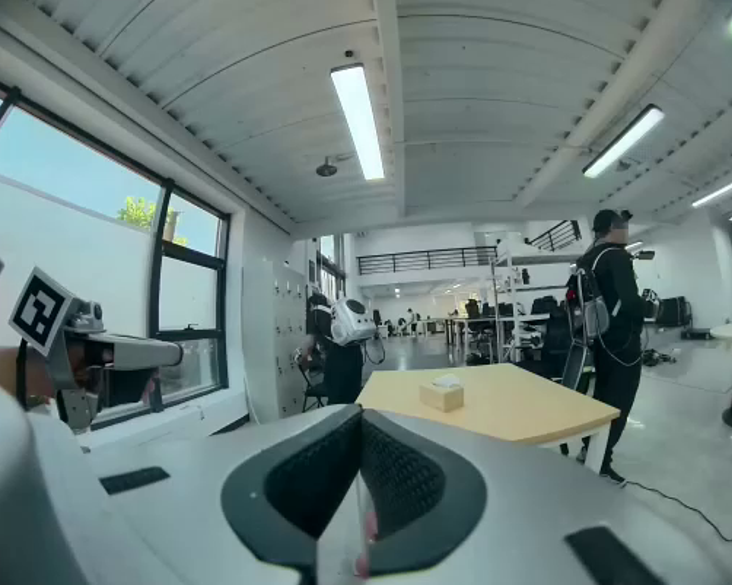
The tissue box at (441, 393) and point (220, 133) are 8 feet apart.
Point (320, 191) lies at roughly 9 feet from the camera.
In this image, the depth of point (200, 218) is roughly 7 feet.
